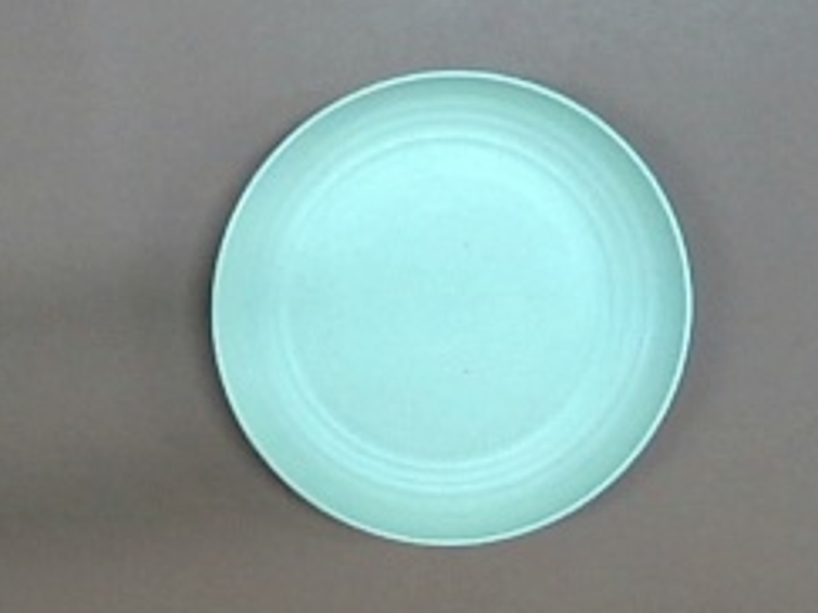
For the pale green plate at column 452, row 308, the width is 9in.
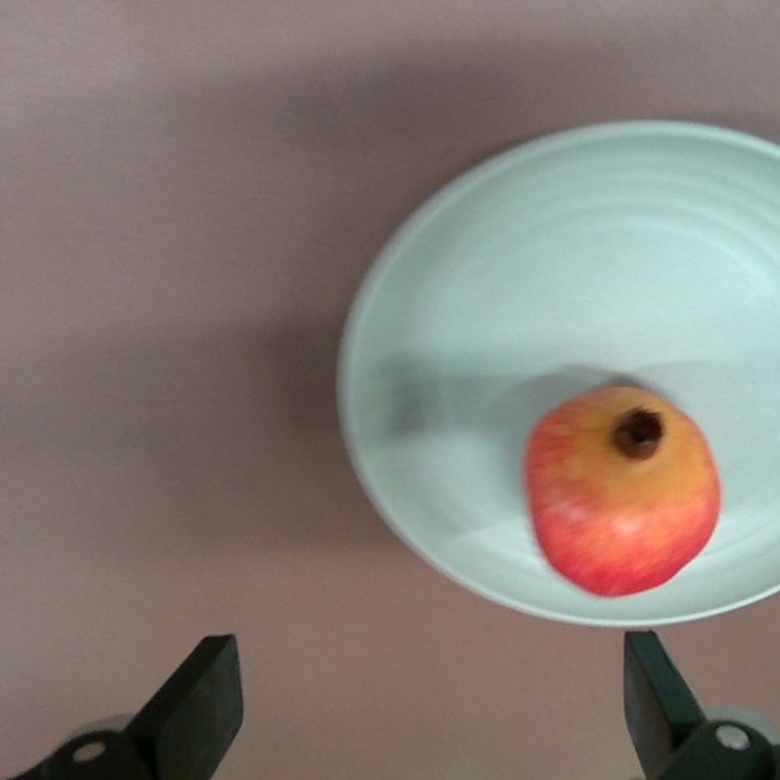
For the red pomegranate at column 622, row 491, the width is 3in.
